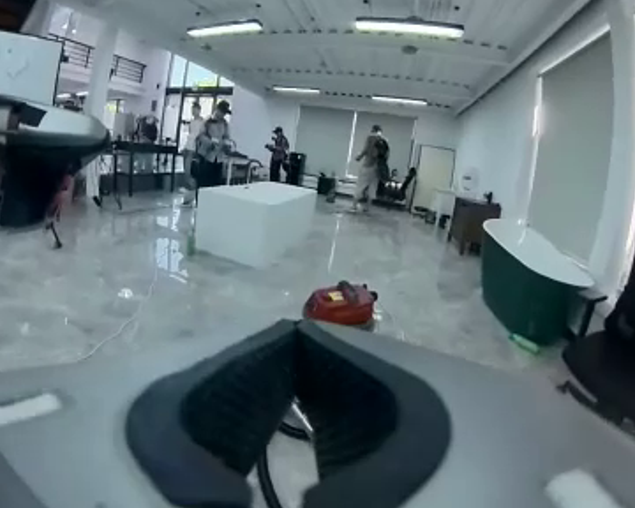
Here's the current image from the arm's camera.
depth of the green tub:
1.45 m
